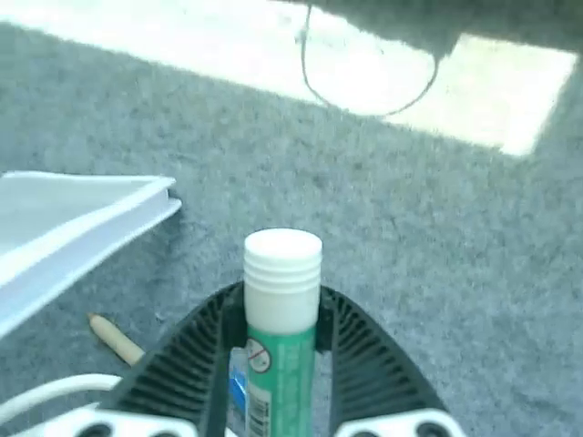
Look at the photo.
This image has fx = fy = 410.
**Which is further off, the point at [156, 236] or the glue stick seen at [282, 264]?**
the point at [156, 236]

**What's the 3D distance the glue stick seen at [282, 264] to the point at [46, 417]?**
23.9cm

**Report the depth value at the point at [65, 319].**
26.9cm

